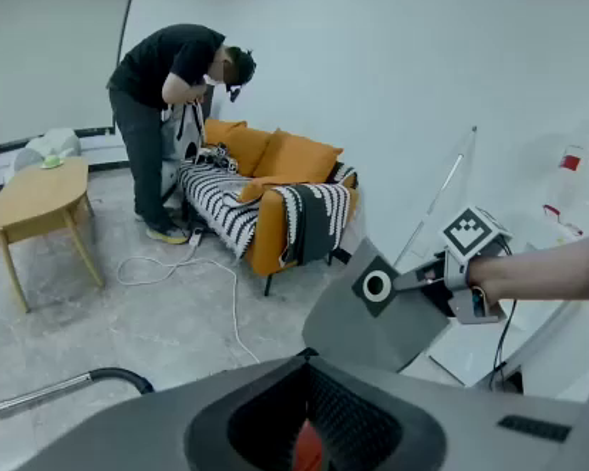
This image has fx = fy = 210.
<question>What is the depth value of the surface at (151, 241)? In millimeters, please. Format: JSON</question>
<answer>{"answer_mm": 1243}</answer>
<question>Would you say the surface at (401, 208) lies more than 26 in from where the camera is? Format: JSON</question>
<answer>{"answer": true}</answer>
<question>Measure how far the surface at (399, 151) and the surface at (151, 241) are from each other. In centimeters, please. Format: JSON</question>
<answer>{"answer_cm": 159.0}</answer>
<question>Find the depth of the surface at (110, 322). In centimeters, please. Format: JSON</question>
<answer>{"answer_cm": 71.5}</answer>
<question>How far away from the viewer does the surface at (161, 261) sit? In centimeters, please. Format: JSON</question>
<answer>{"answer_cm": 111.4}</answer>
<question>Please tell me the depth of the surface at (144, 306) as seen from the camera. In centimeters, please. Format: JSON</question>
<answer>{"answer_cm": 83.8}</answer>
